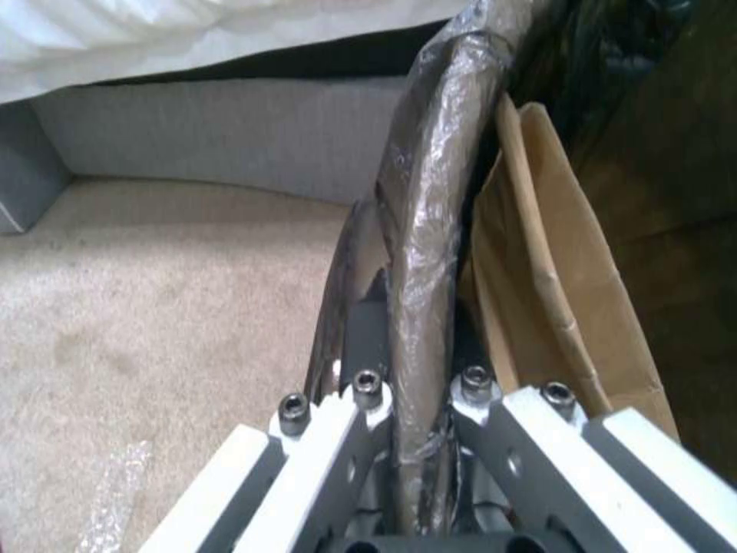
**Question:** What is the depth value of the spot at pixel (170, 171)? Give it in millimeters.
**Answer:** 735 mm

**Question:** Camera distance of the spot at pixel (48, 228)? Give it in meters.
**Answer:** 0.693 m

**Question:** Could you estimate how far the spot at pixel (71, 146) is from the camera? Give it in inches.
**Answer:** 29.4 in

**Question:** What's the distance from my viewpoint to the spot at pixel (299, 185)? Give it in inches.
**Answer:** 25.9 in

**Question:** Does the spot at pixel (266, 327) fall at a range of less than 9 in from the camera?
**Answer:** No

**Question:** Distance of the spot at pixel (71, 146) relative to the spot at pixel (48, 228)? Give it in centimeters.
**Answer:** 14.0 cm

